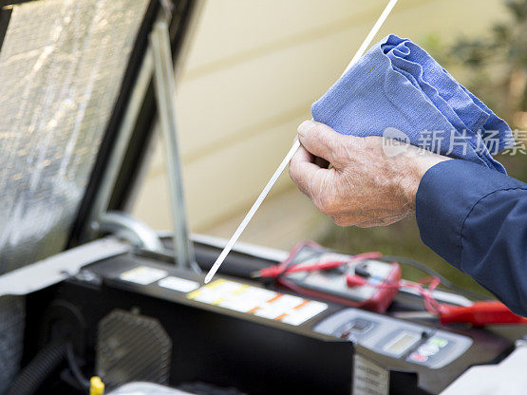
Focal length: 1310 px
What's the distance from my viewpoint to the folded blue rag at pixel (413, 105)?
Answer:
1.34 meters
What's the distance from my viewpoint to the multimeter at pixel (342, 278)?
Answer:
1.84 meters
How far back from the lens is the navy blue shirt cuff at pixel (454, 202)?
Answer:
1.31 meters
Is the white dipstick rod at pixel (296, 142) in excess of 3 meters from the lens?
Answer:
no
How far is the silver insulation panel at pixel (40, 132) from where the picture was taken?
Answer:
1.81 meters
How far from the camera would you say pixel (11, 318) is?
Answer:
1.82 meters
